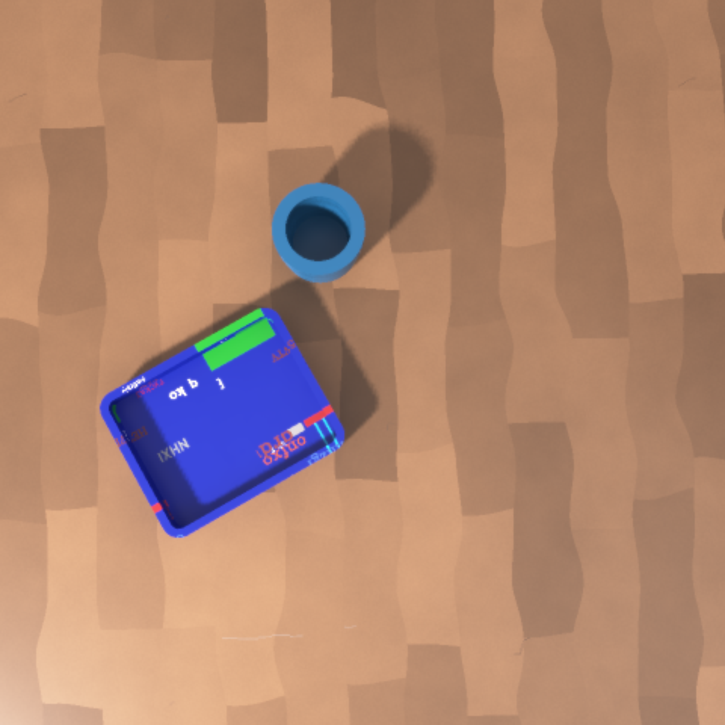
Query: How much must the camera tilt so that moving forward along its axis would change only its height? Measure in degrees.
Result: 5°
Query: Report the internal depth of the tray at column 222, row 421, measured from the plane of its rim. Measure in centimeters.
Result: 0.9 cm
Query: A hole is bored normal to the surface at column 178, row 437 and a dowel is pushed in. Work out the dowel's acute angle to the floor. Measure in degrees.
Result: 90°
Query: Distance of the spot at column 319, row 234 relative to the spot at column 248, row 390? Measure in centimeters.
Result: 6.4 cm
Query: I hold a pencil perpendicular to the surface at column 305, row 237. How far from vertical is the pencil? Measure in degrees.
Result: 0°
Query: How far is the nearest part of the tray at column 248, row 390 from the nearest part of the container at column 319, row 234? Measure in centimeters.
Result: 1.6 cm
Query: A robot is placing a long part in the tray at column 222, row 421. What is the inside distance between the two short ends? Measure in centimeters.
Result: 6.7 cm
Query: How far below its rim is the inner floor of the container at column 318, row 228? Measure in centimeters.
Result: 2.1 cm
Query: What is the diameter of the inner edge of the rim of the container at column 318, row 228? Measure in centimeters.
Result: 2.3 cm
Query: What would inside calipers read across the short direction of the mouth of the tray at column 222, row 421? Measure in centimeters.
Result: 5.2 cm
